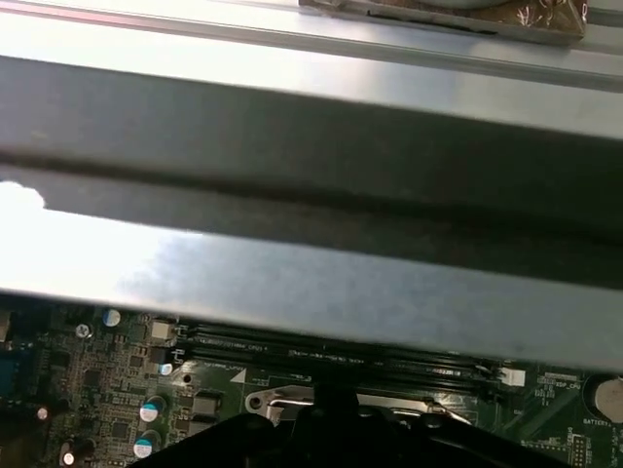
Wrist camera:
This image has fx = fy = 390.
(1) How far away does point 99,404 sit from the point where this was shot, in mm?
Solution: roughly 174 millimetres
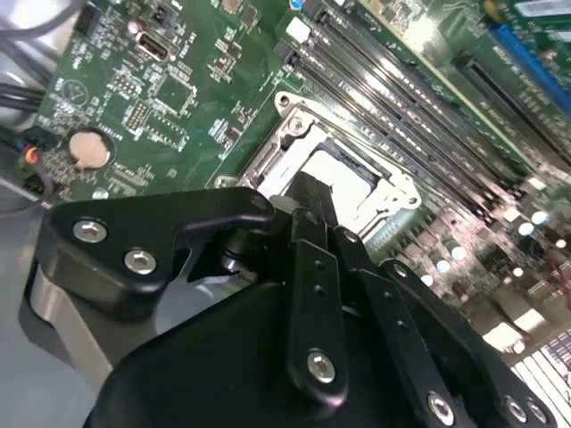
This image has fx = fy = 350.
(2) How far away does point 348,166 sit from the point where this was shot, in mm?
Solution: roughly 191 millimetres
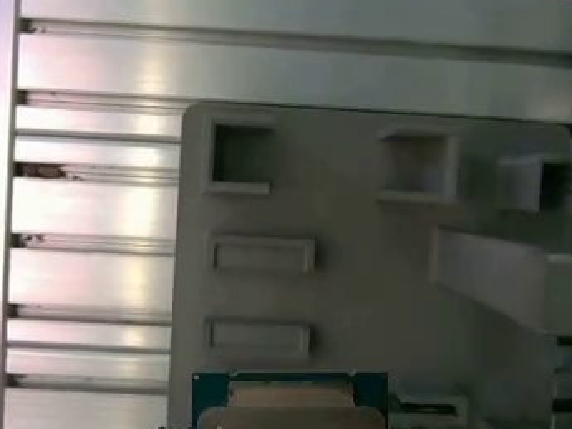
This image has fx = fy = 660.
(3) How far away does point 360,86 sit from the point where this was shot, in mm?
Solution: roughly 368 millimetres
